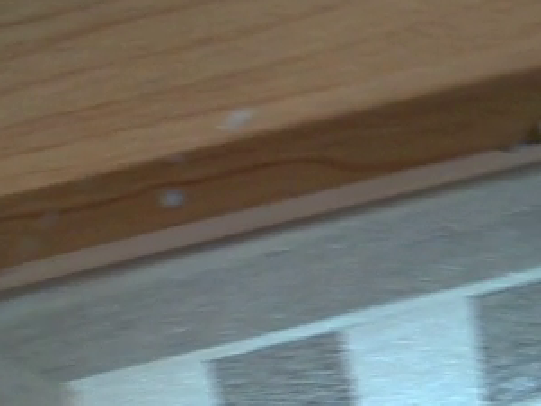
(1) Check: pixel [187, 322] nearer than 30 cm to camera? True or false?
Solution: true
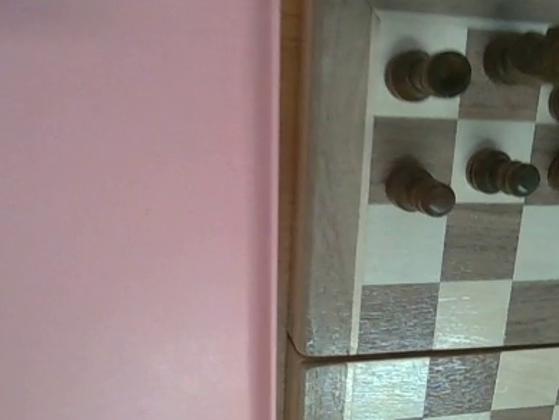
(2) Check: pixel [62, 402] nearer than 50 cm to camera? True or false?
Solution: true
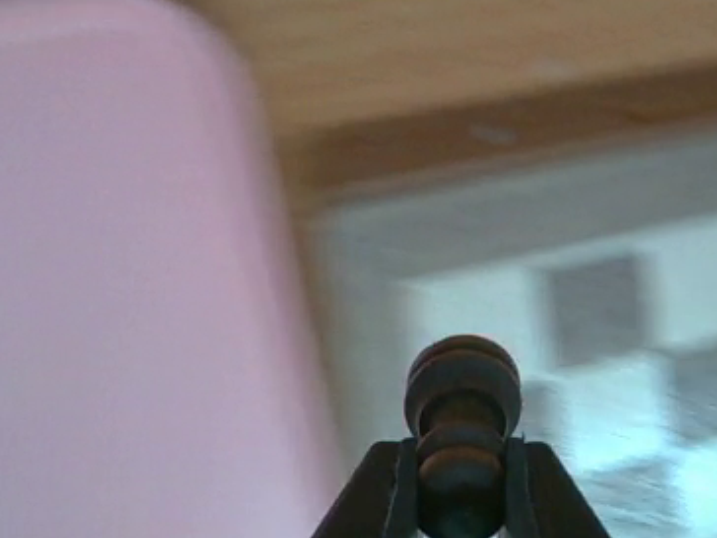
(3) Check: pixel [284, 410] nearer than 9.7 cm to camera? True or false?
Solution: false
